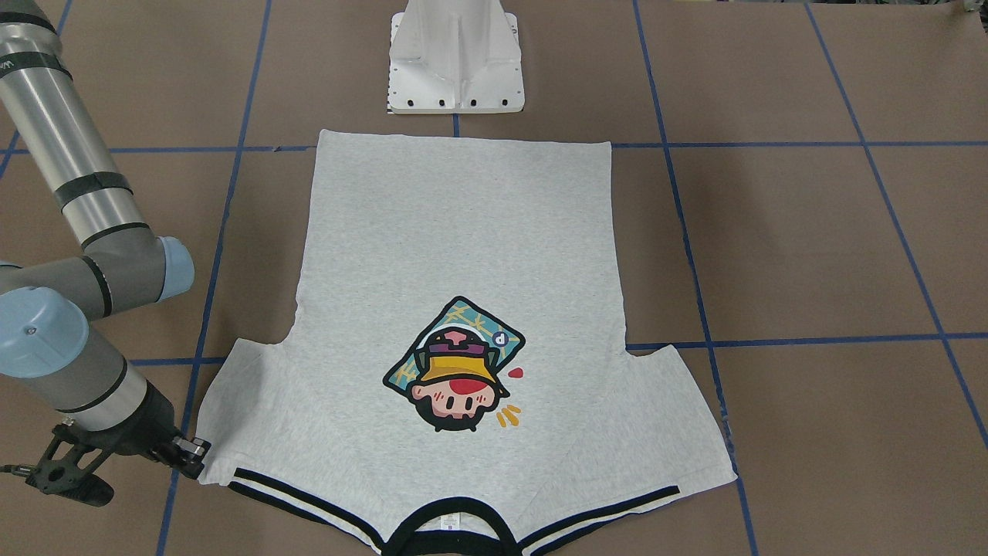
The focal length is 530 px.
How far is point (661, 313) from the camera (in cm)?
88.0
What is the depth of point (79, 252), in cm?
88.0
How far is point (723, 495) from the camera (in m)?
0.757
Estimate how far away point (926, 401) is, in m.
0.837
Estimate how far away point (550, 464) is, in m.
0.769
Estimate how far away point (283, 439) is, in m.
0.764
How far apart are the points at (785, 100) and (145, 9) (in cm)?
134.2
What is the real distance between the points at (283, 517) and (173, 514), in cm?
15.0
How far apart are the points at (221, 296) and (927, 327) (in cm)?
116.0
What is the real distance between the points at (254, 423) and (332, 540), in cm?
20.0
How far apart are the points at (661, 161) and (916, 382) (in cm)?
55.0
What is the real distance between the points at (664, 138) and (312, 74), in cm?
70.3
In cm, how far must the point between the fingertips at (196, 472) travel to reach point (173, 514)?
7.5
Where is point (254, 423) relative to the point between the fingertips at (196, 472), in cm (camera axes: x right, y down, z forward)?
5.1, -5.0, 5.7
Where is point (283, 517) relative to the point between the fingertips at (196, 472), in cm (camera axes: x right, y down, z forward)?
11.1, 6.7, 1.4
